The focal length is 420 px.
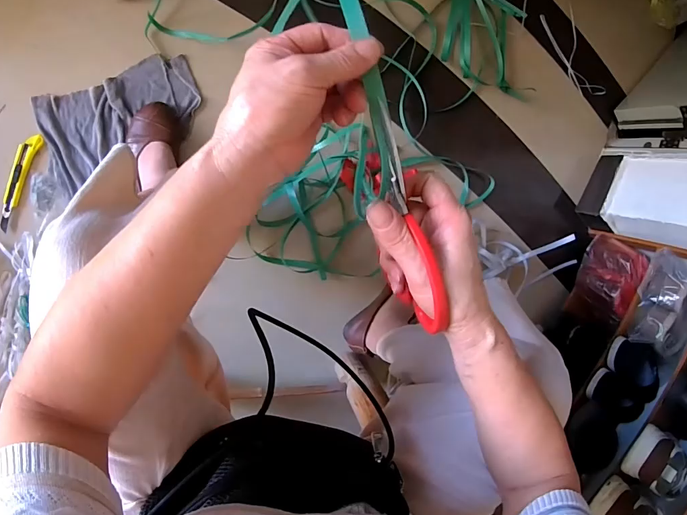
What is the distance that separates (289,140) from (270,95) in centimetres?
2.9

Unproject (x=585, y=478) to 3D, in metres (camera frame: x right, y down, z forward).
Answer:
(0.582, 0.497, 0.743)

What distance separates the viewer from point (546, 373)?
14.98 inches

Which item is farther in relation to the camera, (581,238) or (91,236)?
(581,238)

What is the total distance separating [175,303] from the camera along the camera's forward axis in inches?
8.68

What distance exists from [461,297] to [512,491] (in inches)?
7.90

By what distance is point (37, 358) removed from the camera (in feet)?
0.602

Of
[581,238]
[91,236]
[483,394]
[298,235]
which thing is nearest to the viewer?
[91,236]

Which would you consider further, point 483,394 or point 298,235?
point 298,235

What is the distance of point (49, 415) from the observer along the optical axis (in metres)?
0.178

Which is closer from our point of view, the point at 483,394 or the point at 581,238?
the point at 483,394

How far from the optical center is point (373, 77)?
9.52 inches

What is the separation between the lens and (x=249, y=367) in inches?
30.17

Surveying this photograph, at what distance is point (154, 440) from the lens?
285 mm

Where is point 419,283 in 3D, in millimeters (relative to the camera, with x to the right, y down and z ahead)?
(49, 16, 263)

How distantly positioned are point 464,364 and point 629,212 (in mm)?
734

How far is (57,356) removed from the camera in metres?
0.184

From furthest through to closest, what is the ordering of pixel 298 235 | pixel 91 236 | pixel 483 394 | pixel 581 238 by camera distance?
pixel 581 238
pixel 298 235
pixel 483 394
pixel 91 236

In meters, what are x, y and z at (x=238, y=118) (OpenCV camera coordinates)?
(-0.055, -0.075, 0.209)

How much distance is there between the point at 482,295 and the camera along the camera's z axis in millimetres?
275

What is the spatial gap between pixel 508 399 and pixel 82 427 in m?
0.297

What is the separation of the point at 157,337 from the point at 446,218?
20.0 cm

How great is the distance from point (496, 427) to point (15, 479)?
0.333 meters
